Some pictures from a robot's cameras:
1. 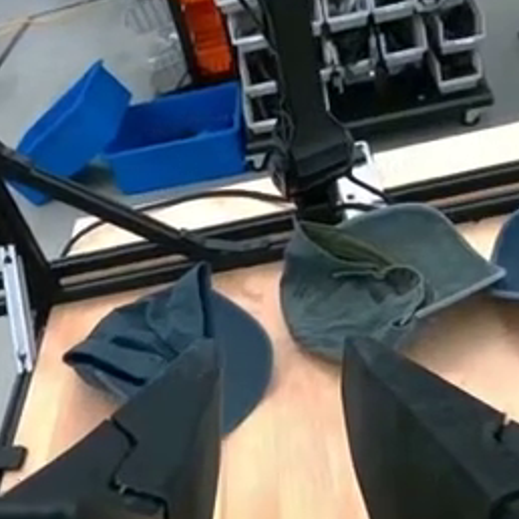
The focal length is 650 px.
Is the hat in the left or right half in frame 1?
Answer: right
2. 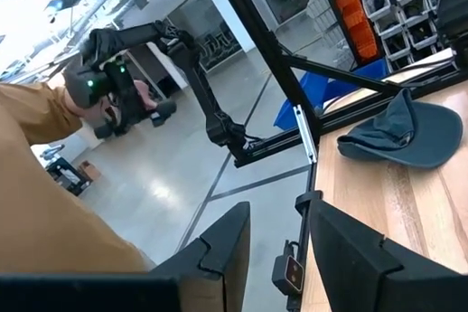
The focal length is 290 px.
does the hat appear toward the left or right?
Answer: right
